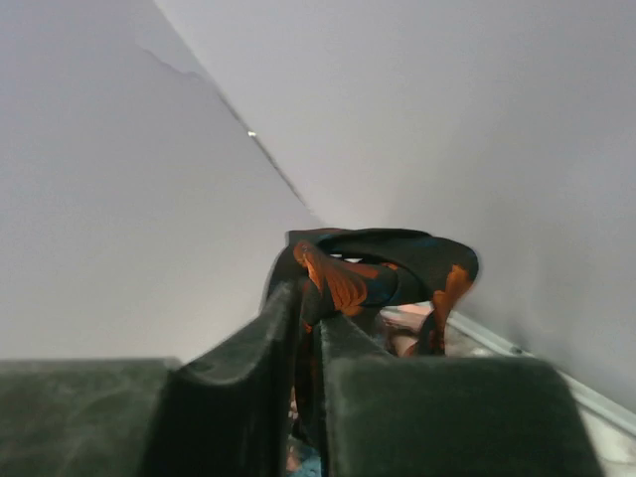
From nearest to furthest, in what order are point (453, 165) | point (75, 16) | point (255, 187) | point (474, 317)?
1. point (453, 165)
2. point (75, 16)
3. point (474, 317)
4. point (255, 187)

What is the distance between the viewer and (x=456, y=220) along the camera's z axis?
39.6cm

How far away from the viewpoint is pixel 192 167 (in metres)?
0.544

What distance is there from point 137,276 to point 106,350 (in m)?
0.120

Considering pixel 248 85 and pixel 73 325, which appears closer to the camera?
pixel 248 85

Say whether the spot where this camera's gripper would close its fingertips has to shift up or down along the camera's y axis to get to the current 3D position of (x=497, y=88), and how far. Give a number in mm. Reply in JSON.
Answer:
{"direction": "up", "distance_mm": 111}

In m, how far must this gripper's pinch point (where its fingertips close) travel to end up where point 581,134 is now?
0.188

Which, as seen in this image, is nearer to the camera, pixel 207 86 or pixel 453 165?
pixel 453 165

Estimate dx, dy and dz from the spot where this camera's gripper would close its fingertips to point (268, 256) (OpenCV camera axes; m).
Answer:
(-0.090, 0.009, 0.563)

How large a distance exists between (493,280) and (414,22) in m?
0.323

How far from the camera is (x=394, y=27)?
0.245 meters

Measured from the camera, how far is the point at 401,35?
246mm

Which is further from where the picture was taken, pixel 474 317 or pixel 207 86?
pixel 474 317

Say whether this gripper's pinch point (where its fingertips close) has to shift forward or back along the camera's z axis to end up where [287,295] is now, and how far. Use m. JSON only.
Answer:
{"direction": "back", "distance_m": 0.020}

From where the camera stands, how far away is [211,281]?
644 millimetres

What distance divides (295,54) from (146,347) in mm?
494

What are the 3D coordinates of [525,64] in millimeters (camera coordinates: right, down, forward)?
(110, -96, 208)

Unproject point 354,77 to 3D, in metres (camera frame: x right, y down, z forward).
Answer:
(0.027, -0.132, 0.311)

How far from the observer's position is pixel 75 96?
411 mm

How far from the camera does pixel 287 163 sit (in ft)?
1.962

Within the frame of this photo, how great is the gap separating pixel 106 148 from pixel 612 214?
1.635 ft

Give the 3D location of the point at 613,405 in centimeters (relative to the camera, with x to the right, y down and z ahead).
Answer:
(35.4, 19.9, 46.6)

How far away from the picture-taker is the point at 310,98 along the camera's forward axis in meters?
0.388

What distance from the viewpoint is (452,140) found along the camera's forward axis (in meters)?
0.297

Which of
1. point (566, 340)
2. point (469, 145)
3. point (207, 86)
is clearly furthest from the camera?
point (207, 86)

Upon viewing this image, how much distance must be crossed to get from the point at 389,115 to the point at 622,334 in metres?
0.304

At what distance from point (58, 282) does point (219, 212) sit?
231mm
